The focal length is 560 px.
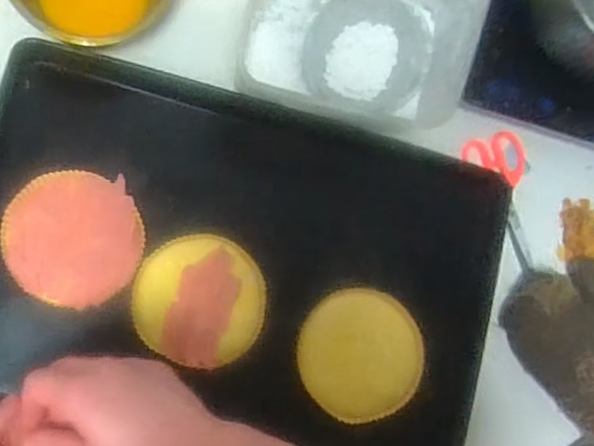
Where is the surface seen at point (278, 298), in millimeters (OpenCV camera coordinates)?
(-23, 89, 646)

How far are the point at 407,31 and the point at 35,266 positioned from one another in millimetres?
494

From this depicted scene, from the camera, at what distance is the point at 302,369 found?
2.078ft

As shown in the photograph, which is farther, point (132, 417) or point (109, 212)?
point (109, 212)

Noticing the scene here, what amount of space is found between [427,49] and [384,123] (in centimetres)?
9.9

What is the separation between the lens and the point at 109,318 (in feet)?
1.896

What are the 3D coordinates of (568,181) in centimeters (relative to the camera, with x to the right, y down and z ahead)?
(32.9, -4.4, 78.0)

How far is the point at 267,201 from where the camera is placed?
0.668 m

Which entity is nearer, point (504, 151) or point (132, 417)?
point (132, 417)

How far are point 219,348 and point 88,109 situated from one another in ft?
1.005

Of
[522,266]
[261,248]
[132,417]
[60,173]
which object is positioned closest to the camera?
[132,417]

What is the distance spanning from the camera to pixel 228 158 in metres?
0.667

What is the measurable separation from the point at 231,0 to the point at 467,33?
0.261 metres

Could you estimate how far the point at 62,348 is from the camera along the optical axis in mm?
562

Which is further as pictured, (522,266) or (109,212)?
(522,266)

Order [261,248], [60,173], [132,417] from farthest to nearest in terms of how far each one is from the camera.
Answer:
[261,248], [60,173], [132,417]

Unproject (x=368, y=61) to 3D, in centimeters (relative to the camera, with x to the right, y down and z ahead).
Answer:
(7.6, -18.2, 70.9)

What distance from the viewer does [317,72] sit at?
2.290ft

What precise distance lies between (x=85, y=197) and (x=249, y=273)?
20.1 cm

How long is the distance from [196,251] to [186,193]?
0.078 m

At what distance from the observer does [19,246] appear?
563 millimetres

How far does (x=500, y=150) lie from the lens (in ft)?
2.537

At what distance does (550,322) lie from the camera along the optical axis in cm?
71.5
